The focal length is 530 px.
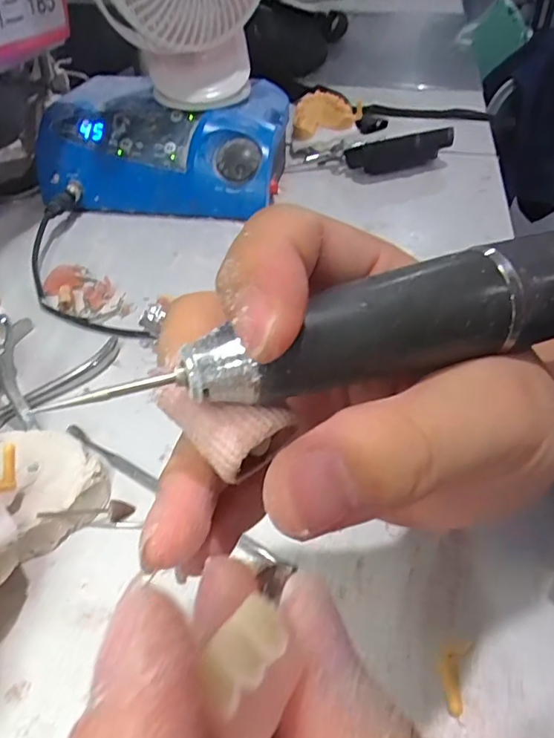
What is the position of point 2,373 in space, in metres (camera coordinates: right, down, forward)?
(-0.153, 0.002, 0.294)

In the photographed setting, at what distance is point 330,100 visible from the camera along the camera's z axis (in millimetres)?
635

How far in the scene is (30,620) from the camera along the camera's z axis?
230mm

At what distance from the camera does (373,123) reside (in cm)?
70.8

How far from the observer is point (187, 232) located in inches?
19.21

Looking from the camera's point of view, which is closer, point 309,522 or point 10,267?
point 309,522

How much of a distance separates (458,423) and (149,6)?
0.495 metres

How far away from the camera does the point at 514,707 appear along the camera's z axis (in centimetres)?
19.9

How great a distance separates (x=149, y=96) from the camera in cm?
53.6

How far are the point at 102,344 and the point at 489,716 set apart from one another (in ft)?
1.008

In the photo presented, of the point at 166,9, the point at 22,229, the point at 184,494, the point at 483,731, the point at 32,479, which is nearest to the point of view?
the point at 184,494

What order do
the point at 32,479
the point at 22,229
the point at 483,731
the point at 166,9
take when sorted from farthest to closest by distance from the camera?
the point at 22,229, the point at 166,9, the point at 32,479, the point at 483,731

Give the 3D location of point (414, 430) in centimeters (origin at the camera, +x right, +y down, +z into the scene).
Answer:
(2.6, 1.2, 10.2)

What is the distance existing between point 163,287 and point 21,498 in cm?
22.4

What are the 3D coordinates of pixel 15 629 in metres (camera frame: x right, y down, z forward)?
(-0.113, 0.112, 0.228)

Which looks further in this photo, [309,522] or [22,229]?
[22,229]

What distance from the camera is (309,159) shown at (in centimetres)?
60.3

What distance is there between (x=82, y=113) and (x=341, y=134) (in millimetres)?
291

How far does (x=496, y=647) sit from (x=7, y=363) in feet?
0.910

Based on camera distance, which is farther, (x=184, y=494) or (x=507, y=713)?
(x=507, y=713)

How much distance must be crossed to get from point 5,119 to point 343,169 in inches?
17.14

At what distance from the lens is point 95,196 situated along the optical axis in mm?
518

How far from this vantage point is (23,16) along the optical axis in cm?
41.9
